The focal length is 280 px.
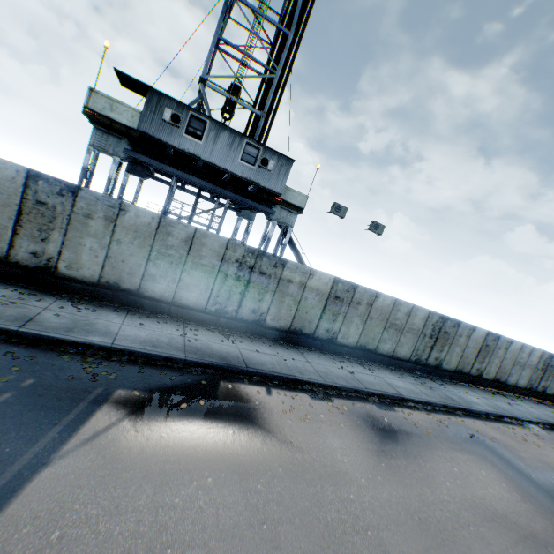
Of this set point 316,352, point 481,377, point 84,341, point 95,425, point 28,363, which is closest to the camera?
point 95,425

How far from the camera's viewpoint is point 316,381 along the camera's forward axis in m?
9.48

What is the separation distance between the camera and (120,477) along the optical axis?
164 inches

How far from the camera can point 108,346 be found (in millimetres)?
7109

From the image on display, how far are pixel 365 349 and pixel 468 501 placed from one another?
742cm

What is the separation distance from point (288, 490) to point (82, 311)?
7.34 m

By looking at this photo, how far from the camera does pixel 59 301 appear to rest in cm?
847

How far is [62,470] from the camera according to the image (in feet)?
13.1

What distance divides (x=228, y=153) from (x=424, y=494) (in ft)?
45.2

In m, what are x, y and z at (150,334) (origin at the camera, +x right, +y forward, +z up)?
(-3.80, 8.47, -1.74)

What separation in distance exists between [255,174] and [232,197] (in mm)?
1880

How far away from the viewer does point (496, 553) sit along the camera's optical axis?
533 cm

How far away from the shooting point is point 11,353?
5890mm

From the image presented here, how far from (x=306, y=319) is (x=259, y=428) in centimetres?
634

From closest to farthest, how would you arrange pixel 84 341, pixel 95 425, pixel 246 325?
1. pixel 95 425
2. pixel 84 341
3. pixel 246 325

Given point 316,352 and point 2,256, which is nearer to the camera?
point 2,256

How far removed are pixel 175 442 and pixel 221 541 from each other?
182 cm

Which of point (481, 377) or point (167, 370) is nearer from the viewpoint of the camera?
point (167, 370)

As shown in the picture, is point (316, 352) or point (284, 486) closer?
point (284, 486)

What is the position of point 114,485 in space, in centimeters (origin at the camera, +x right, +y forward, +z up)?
(-232, 403, -298)

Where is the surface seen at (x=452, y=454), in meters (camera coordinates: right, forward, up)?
(5.20, 8.38, -5.28)

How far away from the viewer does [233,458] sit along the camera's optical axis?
529 centimetres

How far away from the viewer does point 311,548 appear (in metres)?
4.17
